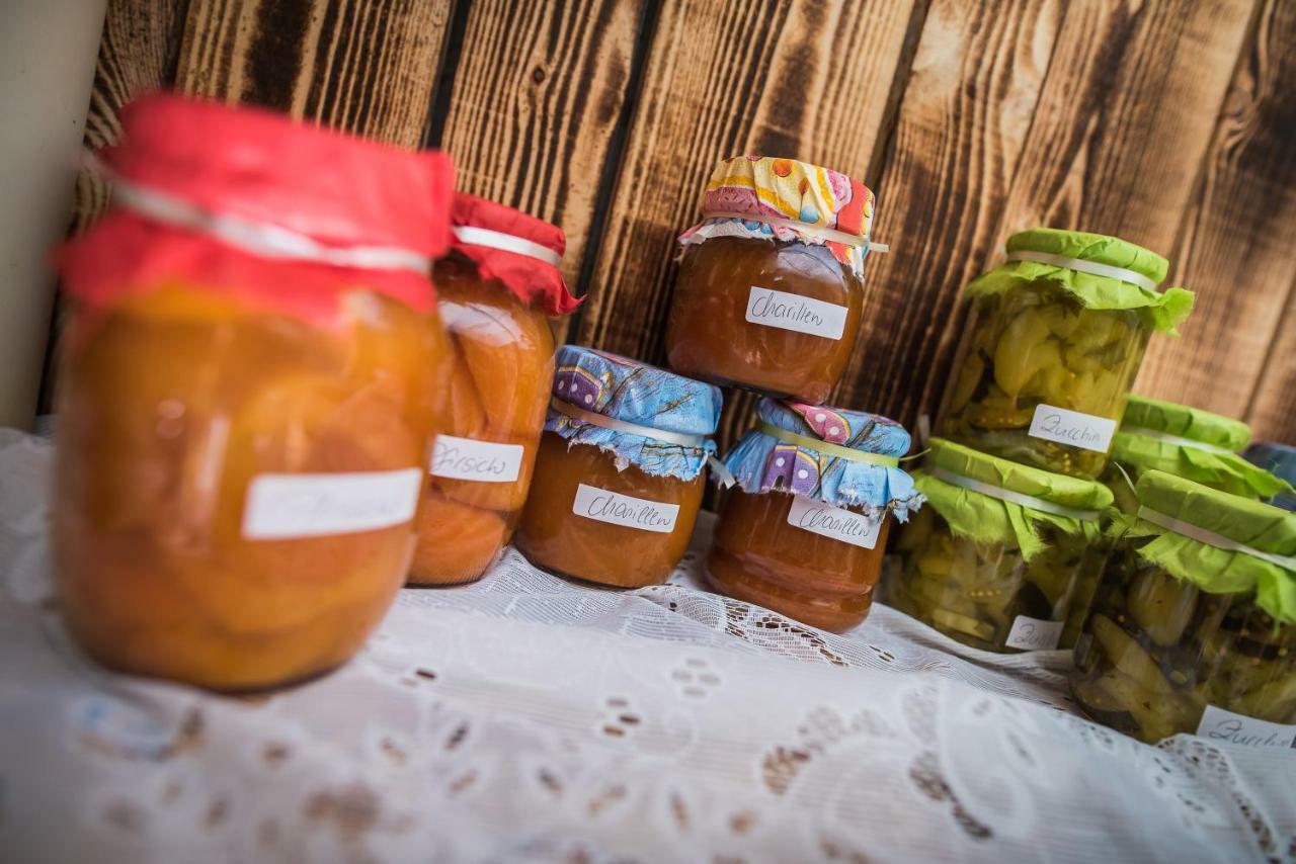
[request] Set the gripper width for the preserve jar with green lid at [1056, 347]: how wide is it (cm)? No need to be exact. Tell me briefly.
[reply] I'd estimate 9 cm.
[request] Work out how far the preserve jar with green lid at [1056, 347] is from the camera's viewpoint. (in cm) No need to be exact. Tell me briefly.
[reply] Around 42 cm.
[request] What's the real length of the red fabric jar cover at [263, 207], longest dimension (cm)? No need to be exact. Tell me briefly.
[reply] Roughly 10 cm.
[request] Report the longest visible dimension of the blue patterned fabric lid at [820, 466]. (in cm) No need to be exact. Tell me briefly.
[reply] It's 9 cm long.
